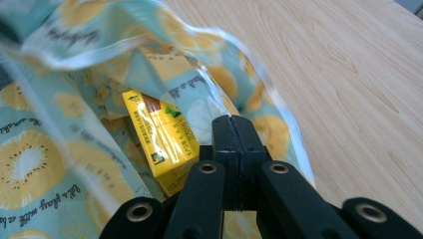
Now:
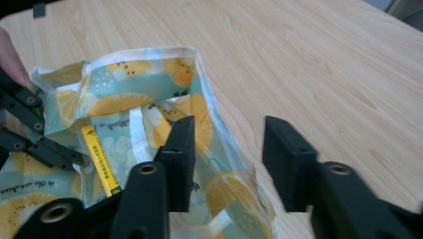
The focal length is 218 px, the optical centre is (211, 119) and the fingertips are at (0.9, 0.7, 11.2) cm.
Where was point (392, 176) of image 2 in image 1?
[408, 180]
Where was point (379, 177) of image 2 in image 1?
[395, 179]
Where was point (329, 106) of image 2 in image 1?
[352, 104]
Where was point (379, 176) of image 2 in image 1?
[395, 178]
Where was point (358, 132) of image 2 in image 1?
[378, 134]
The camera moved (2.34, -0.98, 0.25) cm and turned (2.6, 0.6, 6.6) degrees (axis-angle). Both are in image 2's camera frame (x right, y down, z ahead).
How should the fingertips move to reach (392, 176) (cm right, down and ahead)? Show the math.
Same point in image 1: (408, 180)
Lens distortion: small
Without the rotation = (408, 180) rotated by (-2.6, -0.6, -6.6) degrees = (412, 167)
Shift in x = 412 - 392 = 20 px
Pixels from centre = 412 - 211 = 201 px
Depth = (focal length · move right - pixels from centre · move ahead) / shift = (218 · 2.34 - 201 · 0.25) / 20 = (510.12 - 50.25) / 20 = 459.87 / 20 = 23.0 cm
Right of the camera ≈ 19.4 cm
Down from the camera ≈ 6.2 cm
From the fingertips = (right, down, depth) - fingertips = (19.4, 6.2, 23.0) - (0.9, 0.7, 11.2) = (18.5, 5.5, 11.8) cm
Between the fingers? no
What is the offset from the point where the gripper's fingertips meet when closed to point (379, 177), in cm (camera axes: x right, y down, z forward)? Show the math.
Same point in image 1: (395, 179)
Lens distortion: small
Without the rotation = (395, 179) rotated by (-2.6, -0.6, -6.6) degrees = (399, 168)
Shift in x = 399 - 379 = 20 px
Pixels from centre = 399 - 211 = 188 px
Depth = (focal length · move right - pixels from centre · move ahead) / shift = (218 · 2.34 - 188 · 0.25) / 20 = (510.12 - 47) / 20 = 463.12 / 20 = 23.2 cm
Right of the camera ≈ 18.2 cm
Down from the camera ≈ 6.3 cm
From the fingertips = (right, down, depth) - fingertips = (18.2, 6.3, 23.2) - (0.9, 0.7, 11.2) = (17.3, 5.6, 12.0) cm
Between the fingers? no
